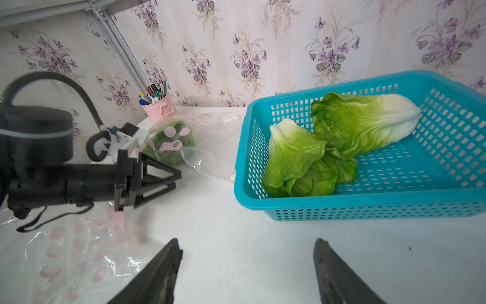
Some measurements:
Input: 45 cm forward along the gripper axis — would that still leave it short of the cabbage at 360,124?
Output: No.
Input: Compute the distance along the gripper's forward axis from the finger tips to the basket at 422,177.
Output: Roughly 17.3 cm.
Input: Where does the cabbage at 360,124 sit, left or right, with respect to the gripper?
Output: Right.
Input: Is the gripper currently to the right of the basket at 422,177, so that it must move left?
Output: No.
